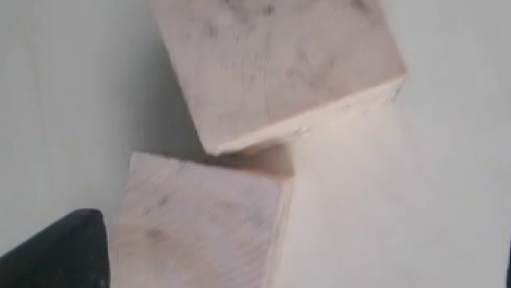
lateral offset of the largest cube at pixel <271, 23> from the gripper fingers, in meters? Return JSON. Use signs: + is right.
Answer: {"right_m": -0.013}
How far should I advance the hand so its fingertips are level with the largest cube at pixel <271, 23>, in meters? Return JSON.
Answer: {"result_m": 0.084}
